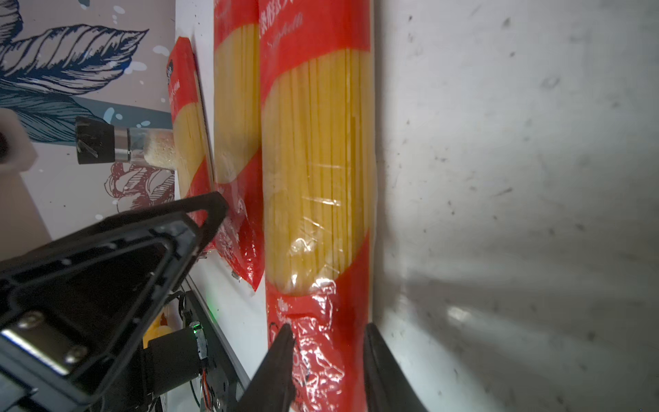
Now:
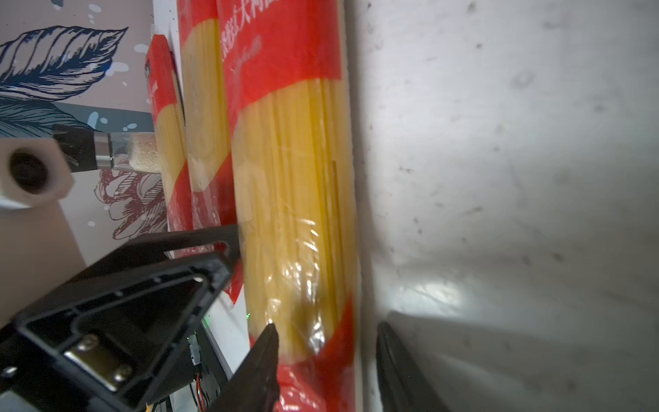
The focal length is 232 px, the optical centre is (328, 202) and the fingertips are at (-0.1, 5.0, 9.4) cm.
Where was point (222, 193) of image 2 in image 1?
[249, 185]
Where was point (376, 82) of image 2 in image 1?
[415, 83]
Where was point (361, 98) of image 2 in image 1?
[399, 97]
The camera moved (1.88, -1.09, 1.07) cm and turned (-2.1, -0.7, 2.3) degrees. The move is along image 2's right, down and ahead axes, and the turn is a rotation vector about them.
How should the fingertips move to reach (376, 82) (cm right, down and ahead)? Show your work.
Same point in image 1: (415, 83)
Lens distortion: small
With the camera's turn undone = (415, 83) rotated by (2.1, 0.7, -2.3) degrees = (415, 68)
Disparity in x = 415 - 376 = 39 px
Pixels from centre = 415 - 328 = 87 px
Depth = (focal length * move right - pixels from centre * move ahead) / disparity = (232 * 1.88 - 87 * 1.07) / 39 = (436.16 - 93.09) / 39 = 343.07 / 39 = 8.8 cm
Right of the camera ≈ 1.8 cm
Down from the camera ≈ -4.3 cm
Offset = (right, down, depth) - fingertips = (1.8, -4.3, 8.8) - (-0.1, 5.0, 9.4) = (1.9, -9.3, -0.6) cm
If I closed now, would that point be between the fingertips? no
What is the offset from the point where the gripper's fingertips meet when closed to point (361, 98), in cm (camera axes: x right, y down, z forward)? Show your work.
Same point in image 1: (399, 97)
Lens distortion: small
With the camera's turn undone = (399, 97) rotated by (2.1, 0.7, -2.3) degrees = (399, 83)
Disparity in x = 399 - 361 = 38 px
Pixels from centre = 399 - 328 = 71 px
Depth = (focal length * move right - pixels from centre * move ahead) / disparity = (232 * 1.88 - 71 * 1.07) / 38 = (436.16 - 75.97) / 38 = 360.19 / 38 = 9.5 cm
Right of the camera ≈ 1.4 cm
Down from the camera ≈ -4.0 cm
Offset = (right, down, depth) - fingertips = (1.4, -4.0, 9.5) - (-0.1, 5.0, 9.4) = (1.5, -9.0, 0.1) cm
If I closed now, would that point be between the fingertips? no
